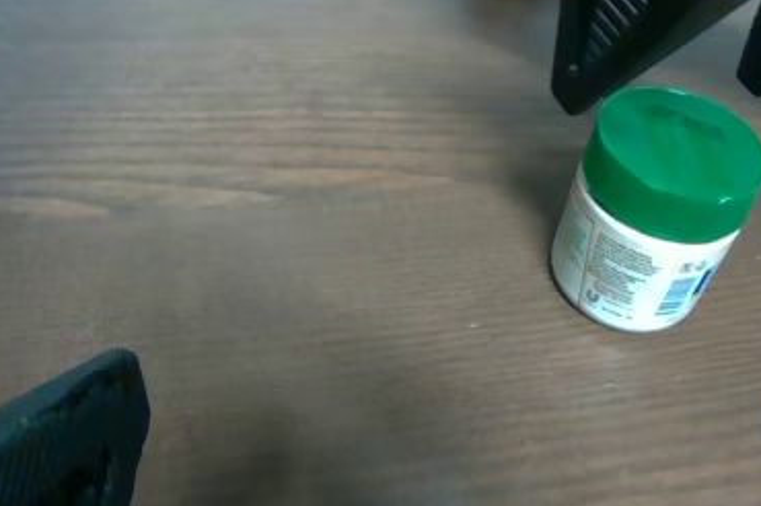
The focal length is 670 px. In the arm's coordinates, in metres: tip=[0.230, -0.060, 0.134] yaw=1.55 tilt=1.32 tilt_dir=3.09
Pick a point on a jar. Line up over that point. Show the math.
Jar: at (675, 161)
Going straight down, the gripper lands: below the image
Error right in the image ≈ 0.085 m
Error up in the image ≈ 0.130 m
Image right, in the arm's axes = (cos(yaw), sin(yaw)) = (cos(1.55), sin(1.55)) = (0.021, 1.000)
Image up, in the arm's axes = (-sin(yaw), cos(yaw)) = (-1.000, 0.021)
Move = error right * image right + error up * image up = 0.085 * (0.021, 1.000) + 0.130 * (-1.000, 0.021) = (-0.128, 0.088) m
Goal = tip + move = (0.230, -0.060) + (-0.128, 0.088) = (0.102, 0.028) m
Distance to move = sqrt((-0.128)^2 + 0.088^2) = 0.155 m
Already lined up (within 0.02 m)? 0.155 >= 0.02, so no
